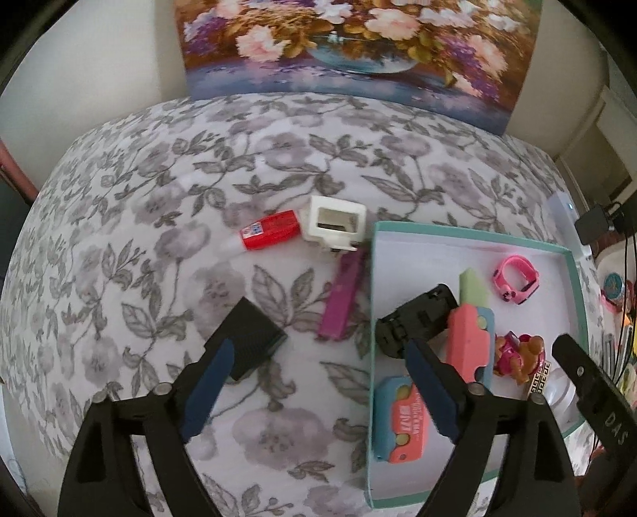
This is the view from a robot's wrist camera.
Checking: how far is the flowered cloth seen at column 139, row 239 from my camera right now, in centimeters?
From the look of it, the flowered cloth seen at column 139, row 239 is 22 cm from the camera.

How far is the surface at column 235, row 359 from me, looking through this camera, in centimeters?
The camera sees the surface at column 235, row 359 at a depth of 16 cm.

Please report the distance between the lens and the surface at column 262, row 377. (in centimeters)
Looking through the camera, the surface at column 262, row 377 is about 18 cm away.

Let me know the depth of the surface at column 171, row 381. (in centimeters)
Measured from the camera, the surface at column 171, row 381 is 17 cm away.

Please identify which of the surface at column 174, row 175 and the surface at column 243, row 261 is nearest the camera.
Measured from the camera, the closer of the surface at column 174, row 175 and the surface at column 243, row 261 is the surface at column 243, row 261.

How far does the surface at column 419, row 299 lie from the point of view of this shot, in centimeters?
Along the camera's viewing axis, the surface at column 419, row 299 is 17 cm out.

What's the depth to the surface at column 327, row 97, in centimeters?
The surface at column 327, row 97 sits 32 cm from the camera.

Estimate the real-world distance between the flowered cloth seen at column 139, row 239 and the surface at column 327, row 97. (in centimeters)
The vector from the flowered cloth seen at column 139, row 239 to the surface at column 327, row 97 has a length of 34 cm.

